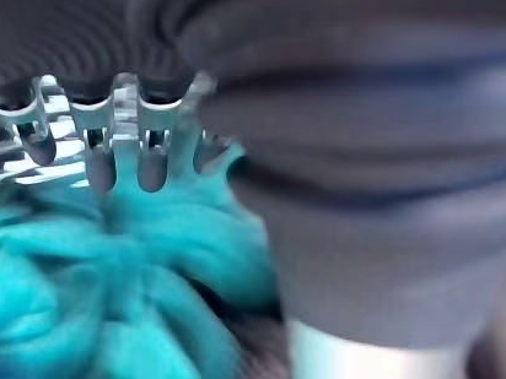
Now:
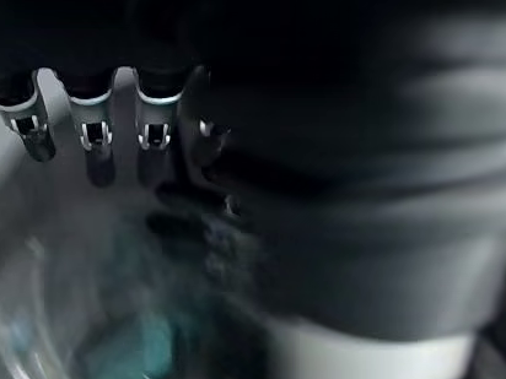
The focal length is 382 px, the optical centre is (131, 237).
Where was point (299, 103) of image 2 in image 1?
on the gripper
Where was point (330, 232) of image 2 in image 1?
on the gripper
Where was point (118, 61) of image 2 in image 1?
on the gripper
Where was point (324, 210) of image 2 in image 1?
on the gripper
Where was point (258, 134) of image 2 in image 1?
on the gripper
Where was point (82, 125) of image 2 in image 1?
on the gripper
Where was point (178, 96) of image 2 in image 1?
on the gripper
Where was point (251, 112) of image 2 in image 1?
on the gripper
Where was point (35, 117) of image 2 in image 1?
on the gripper
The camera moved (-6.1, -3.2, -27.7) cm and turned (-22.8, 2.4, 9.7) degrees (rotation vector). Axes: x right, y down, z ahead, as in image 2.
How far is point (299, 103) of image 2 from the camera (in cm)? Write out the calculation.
Same point in image 1: it moves with the camera, so can't triangulate
Estimated depth ≈ 6.1 cm
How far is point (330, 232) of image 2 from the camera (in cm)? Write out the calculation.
Same point in image 1: it moves with the camera, so can't triangulate
Estimated depth ≈ 7.4 cm
